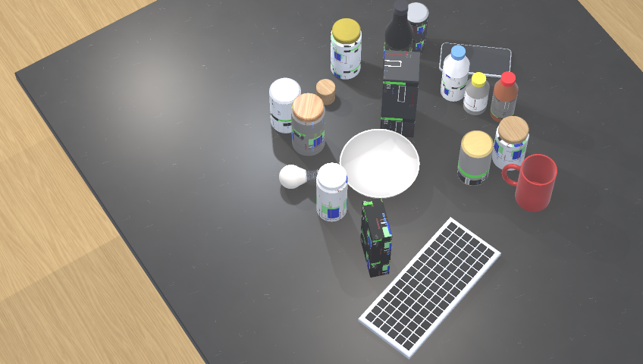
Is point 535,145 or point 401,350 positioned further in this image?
point 535,145

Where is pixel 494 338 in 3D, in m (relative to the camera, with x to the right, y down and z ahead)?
(0.342, 0.311, 3.143)

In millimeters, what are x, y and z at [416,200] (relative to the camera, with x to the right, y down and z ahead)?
(198, 39, 3299)

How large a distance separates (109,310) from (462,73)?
45.97 inches

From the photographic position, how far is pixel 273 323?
315.9cm

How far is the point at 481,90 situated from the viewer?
3335mm

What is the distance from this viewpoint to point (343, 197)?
126.06 inches

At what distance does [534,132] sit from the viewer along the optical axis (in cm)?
338.3

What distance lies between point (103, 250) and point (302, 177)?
3.046ft

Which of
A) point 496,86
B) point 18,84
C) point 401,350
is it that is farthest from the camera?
point 18,84

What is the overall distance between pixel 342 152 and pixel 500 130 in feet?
1.09

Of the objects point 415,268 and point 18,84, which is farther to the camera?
point 18,84

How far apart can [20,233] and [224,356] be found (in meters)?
1.12

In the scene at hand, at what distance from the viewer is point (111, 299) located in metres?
3.96

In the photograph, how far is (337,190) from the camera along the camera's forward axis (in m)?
3.17

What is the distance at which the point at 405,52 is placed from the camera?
3.22 meters

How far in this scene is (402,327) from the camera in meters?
3.13
